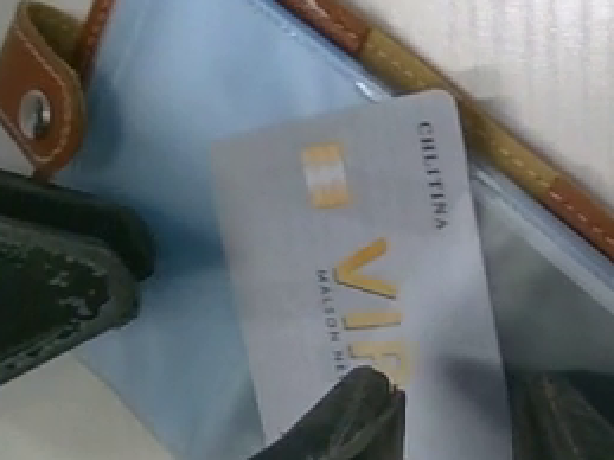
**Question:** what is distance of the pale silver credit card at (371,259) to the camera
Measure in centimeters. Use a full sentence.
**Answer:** The distance from the camera to the pale silver credit card at (371,259) is 16 cm.

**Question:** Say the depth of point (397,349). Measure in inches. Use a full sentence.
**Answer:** The range from the camera to point (397,349) is 6 in.

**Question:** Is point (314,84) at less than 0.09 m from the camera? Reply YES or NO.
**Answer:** NO

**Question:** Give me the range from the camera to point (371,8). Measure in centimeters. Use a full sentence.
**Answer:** Point (371,8) is at a depth of 17 cm.

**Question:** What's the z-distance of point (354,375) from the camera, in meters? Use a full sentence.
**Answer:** Measured from the camera, point (354,375) is 0.14 m away.

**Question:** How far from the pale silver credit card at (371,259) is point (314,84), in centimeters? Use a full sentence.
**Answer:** The actual distance between point (314,84) and the pale silver credit card at (371,259) is close to 3 cm.

